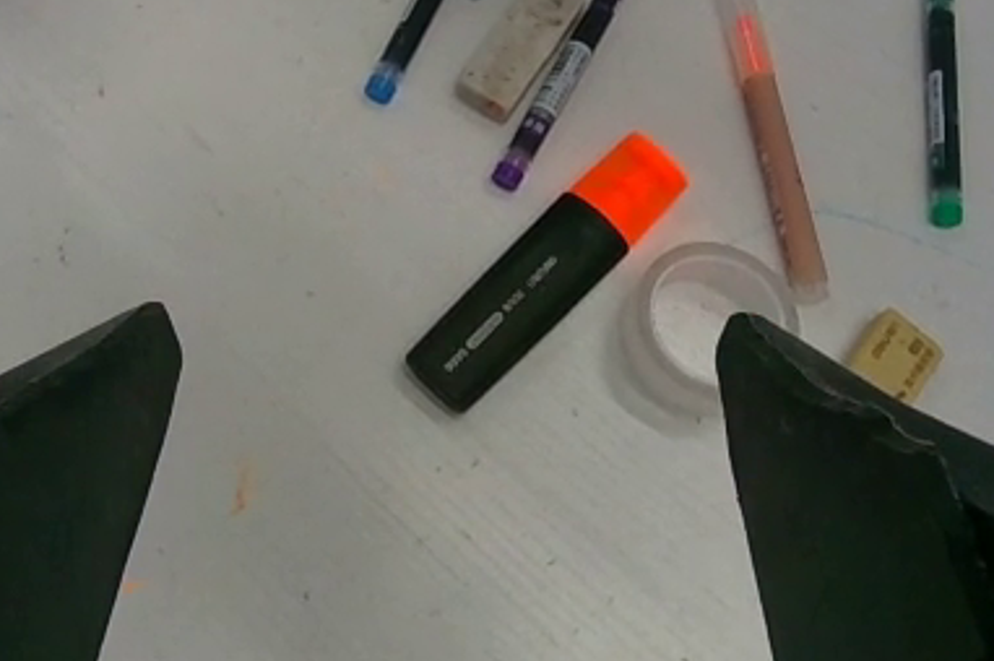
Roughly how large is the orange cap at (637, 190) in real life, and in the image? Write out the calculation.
True size ≈ 2.5 cm
Edge pixels: (603, 158), (662, 213)
Apparent size = √((662 − 603)² + (213 − 158)²) = 81 px
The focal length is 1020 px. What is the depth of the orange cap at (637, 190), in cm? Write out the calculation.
Depth = focal length × true size ÷ apparent size = 1020 × 2.5 ÷ 81 = 31.5 cm
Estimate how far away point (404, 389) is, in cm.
30.1
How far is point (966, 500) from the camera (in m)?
0.08
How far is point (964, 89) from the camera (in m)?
0.37
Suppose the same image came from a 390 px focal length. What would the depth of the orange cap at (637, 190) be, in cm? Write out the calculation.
Depth = focal length × true size ÷ apparent size = 390 × 2.5 ÷ 81 = 12.0 cm
